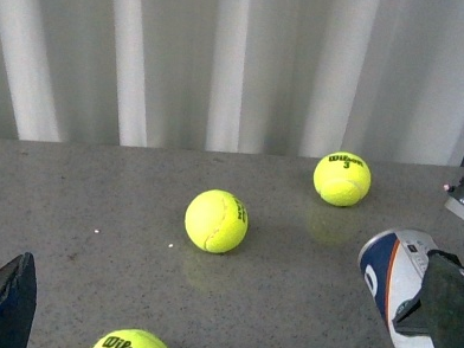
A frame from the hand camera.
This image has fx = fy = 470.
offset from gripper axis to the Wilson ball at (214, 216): 2.6 centimetres to the right; 21.1 centimetres down
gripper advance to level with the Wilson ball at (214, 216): 32.4 centimetres
